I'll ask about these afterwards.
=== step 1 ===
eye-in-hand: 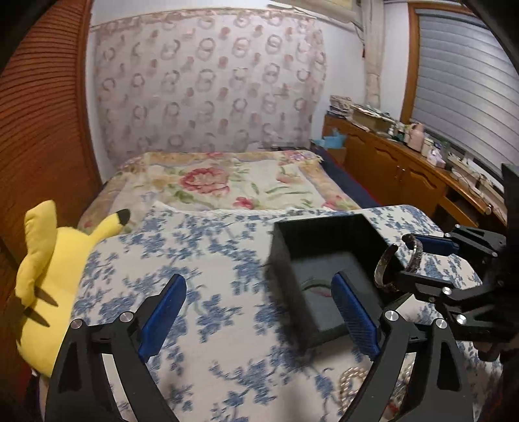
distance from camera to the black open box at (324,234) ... 0.242 metres
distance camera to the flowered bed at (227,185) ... 0.960 metres
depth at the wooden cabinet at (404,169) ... 1.155 metres
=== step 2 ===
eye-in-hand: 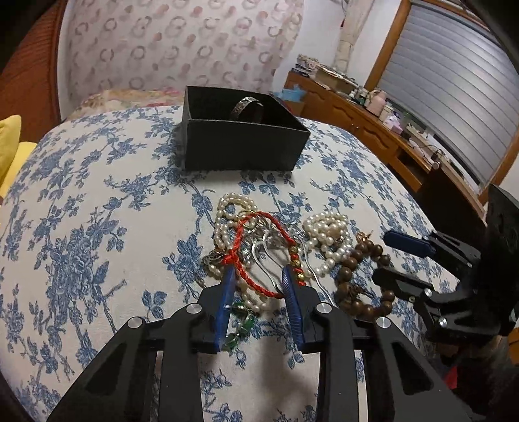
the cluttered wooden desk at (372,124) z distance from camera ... 1.161 metres
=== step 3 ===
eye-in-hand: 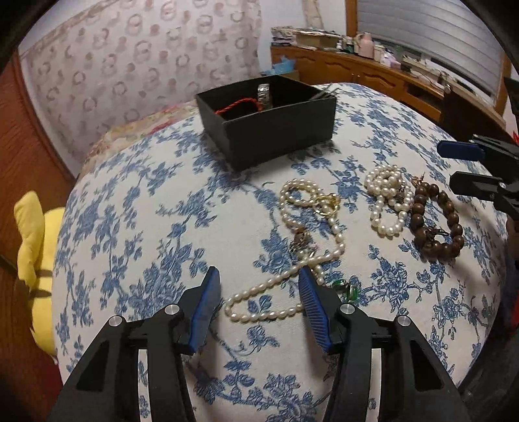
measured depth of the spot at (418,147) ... 0.207 metres
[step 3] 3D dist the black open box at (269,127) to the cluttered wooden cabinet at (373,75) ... 1.436 metres
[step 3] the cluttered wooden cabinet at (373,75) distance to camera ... 0.937 metres
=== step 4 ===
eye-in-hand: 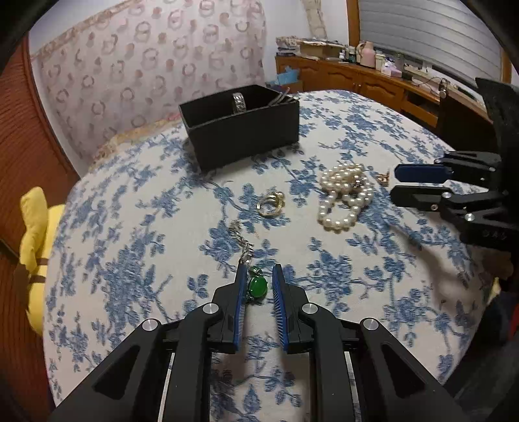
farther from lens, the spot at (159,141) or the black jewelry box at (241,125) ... the spot at (159,141)
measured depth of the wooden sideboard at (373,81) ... 0.973 metres
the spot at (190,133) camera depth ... 0.174 metres
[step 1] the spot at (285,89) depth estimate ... 1.673 metres
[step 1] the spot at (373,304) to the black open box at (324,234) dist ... 0.168 metres
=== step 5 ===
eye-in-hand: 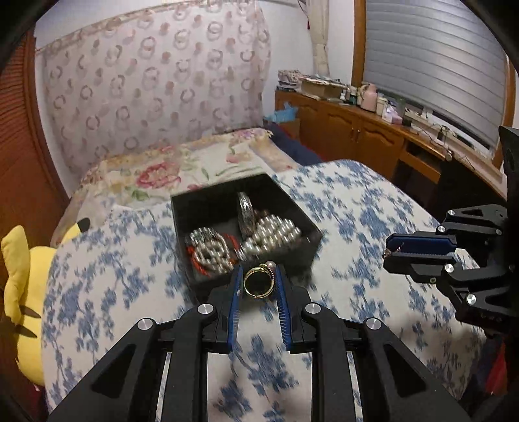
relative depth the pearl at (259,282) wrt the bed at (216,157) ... -0.941 metres
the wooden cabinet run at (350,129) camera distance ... 1.303 metres
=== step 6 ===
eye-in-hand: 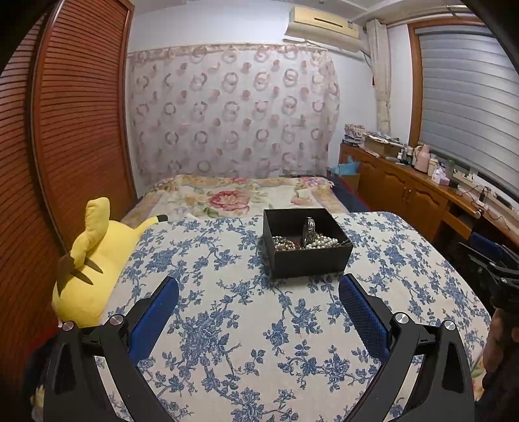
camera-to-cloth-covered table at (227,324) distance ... 0.231 metres
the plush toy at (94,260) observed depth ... 0.416 metres
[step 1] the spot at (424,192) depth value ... 1.012 metres
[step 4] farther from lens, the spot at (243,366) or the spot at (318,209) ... the spot at (318,209)
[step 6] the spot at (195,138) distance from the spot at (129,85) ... 1.050 metres
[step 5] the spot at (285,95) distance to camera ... 1.800 metres
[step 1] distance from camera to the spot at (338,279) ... 0.103 metres
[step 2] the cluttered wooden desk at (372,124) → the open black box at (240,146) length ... 1.439 metres
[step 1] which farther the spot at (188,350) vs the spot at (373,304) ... the spot at (188,350)
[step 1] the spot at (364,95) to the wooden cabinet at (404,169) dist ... 1.138 metres
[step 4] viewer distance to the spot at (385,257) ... 0.130 metres
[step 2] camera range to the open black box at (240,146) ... 0.184 metres
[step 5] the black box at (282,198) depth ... 0.236 metres
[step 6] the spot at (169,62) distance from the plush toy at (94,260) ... 2.073 metres
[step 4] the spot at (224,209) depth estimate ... 0.178 metres
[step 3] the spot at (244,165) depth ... 0.191 metres
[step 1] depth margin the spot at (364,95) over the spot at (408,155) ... 0.561 metres
